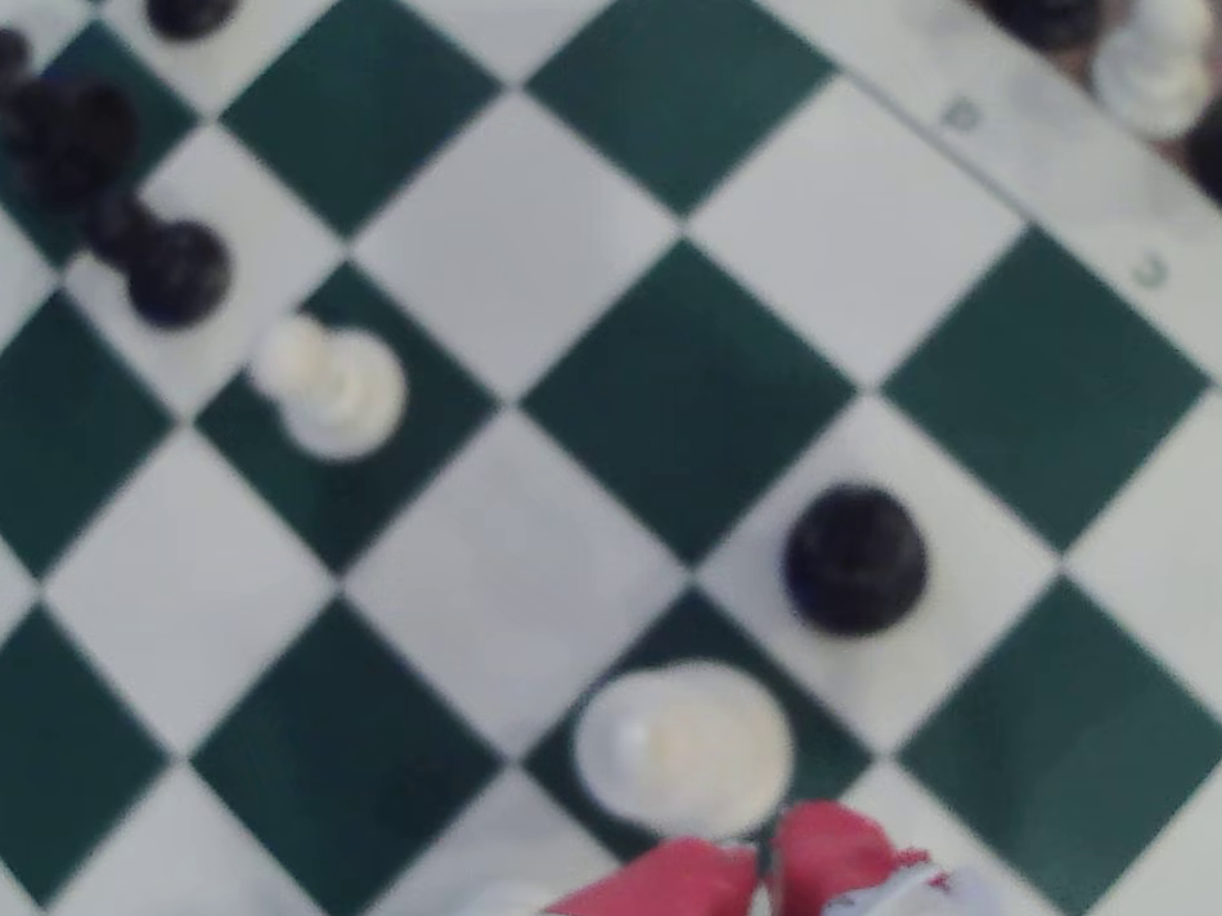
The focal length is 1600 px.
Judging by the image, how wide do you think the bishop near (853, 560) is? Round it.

Approximately 2 cm.

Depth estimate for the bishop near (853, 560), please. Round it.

Approximately 20 cm.

